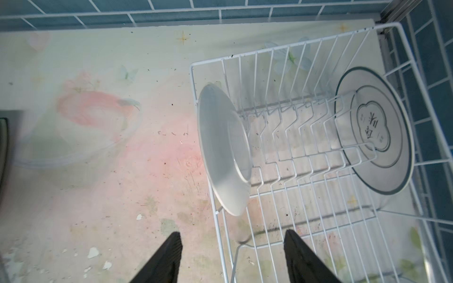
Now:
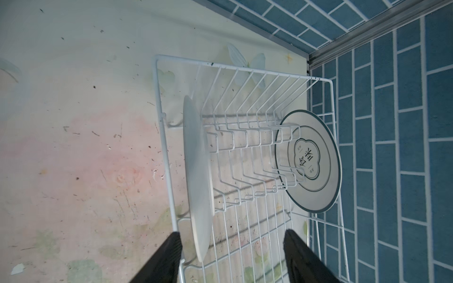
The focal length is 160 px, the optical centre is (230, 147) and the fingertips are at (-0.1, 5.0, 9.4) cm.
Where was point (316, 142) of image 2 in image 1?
[377, 100]
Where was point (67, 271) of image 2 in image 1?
[160, 224]
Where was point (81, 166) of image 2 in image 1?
[167, 155]
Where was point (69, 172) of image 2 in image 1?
[160, 160]
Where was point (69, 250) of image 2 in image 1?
[162, 210]
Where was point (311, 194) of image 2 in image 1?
[387, 171]
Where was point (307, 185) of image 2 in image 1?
[380, 161]
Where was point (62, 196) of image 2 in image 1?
[158, 174]
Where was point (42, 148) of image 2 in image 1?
[149, 145]
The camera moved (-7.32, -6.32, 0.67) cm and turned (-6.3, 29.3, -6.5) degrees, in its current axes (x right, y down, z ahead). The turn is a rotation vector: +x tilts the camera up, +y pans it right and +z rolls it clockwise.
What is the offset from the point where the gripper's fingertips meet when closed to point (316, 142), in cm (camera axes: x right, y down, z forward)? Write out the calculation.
Match in image 1: (377, 100)
Lens distortion: small
With the camera's turn undone = (377, 100) rotated by (6.3, -29.3, 6.5) degrees = (274, 104)
Disparity in x = 274 - 316 = -42 px
Pixels from centre = 274 - 230 = 44 px
Depth = (focal length * move right - pixels from centre * move ahead) / disparity = (160 * (-7.32) - 44 * 0.67) / (-42) = (-1171.2 - 29.48) / (-42) = -1200.68 / (-42) = 28.6 cm
Right of the camera = (x - centre x) * depth / focal length = (316 - 230) * 28.6 / 160 = 15.4 cm
Down from the camera = (y - centre y) * depth / focal length = (142 - 147) * 28.6 / 160 = -0.9 cm
From the fingertips = (right, down, depth) - fingertips = (15.4, -0.9, 28.6) - (-0.1, 5.0, 9.4) = (15.5, -5.9, 19.2) cm
Between the fingers? no
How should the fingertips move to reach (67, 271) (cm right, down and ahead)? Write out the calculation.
Match in image 1: (160, 224)
Lens distortion: small
With the camera's turn undone = (160, 224) rotated by (6.3, -29.3, 6.5) degrees = (15, 218)
Disparity in y = 218 - 271 = -53 px
Pixels from centre = 218 - 147 = 71 px
Depth = (focal length * move down - pixels from centre * move ahead) / disparity = (160 * (-6.32) - 71 * 0.67) / (-53) = (-1011.2 - 47.57) / (-53) = -1058.77 / (-53) = 20.0 cm
Right of the camera ~ -20.6 cm
Down from the camera ~ 14.4 cm
From the fingertips = (right, down, depth) - fingertips = (-20.6, 14.4, 20.0) - (-0.1, 5.0, 9.4) = (-20.5, 9.4, 10.6) cm
Between the fingers? no
